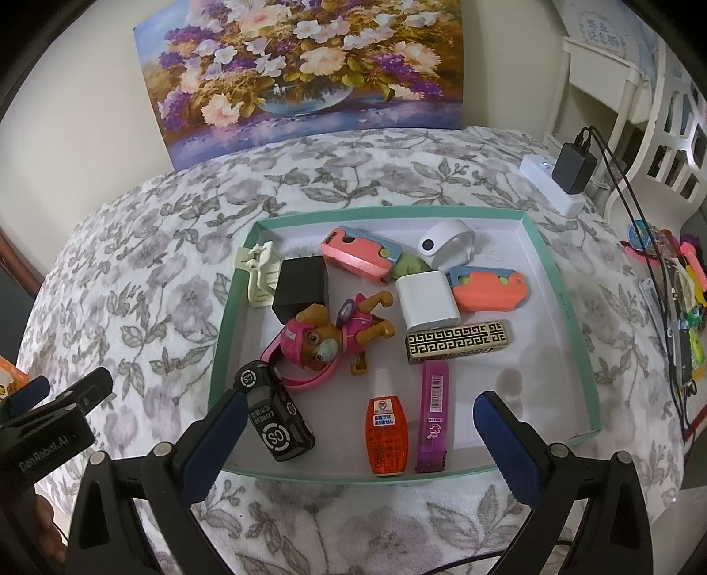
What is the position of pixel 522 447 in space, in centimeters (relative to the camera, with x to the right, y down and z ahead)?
(5.2, 4.3, 6.7)

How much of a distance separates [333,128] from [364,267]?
345 mm

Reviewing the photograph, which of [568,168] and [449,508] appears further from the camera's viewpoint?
[568,168]

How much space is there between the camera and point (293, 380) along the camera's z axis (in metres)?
0.185

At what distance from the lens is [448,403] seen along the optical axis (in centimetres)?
17.8

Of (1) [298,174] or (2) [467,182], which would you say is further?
(1) [298,174]

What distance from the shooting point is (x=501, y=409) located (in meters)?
0.088

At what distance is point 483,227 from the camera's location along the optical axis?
0.260 meters

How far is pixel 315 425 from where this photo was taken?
183mm

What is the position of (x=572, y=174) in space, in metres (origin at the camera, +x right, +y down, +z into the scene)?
(0.280, -0.178, 0.237)

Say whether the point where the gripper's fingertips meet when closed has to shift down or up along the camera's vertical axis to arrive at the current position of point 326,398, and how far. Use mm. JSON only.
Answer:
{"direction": "down", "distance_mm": 28}

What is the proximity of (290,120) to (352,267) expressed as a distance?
36.0 cm

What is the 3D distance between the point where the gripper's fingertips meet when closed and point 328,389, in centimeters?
7.3

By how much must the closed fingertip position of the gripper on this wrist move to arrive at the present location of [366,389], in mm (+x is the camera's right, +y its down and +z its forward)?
(5, 21, 64)

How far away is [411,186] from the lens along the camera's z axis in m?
0.309

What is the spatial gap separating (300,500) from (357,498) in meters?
0.041

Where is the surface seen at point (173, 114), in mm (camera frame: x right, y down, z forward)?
(-361, -385, 330)

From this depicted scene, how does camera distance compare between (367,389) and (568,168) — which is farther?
(568,168)

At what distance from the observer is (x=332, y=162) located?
0.352 m

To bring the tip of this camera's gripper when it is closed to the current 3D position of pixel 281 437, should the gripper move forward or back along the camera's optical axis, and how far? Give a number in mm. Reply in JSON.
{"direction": "forward", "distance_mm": 23}

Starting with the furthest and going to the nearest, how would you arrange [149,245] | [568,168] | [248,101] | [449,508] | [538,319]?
[248,101]
[149,245]
[568,168]
[538,319]
[449,508]

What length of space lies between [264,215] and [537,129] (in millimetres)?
634

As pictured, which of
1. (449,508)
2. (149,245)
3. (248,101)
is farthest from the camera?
(248,101)

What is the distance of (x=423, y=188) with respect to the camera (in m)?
0.308

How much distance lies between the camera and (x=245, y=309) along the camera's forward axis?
23.2 centimetres

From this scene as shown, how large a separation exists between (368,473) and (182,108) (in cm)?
62.8

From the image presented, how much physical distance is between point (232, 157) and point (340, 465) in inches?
20.30
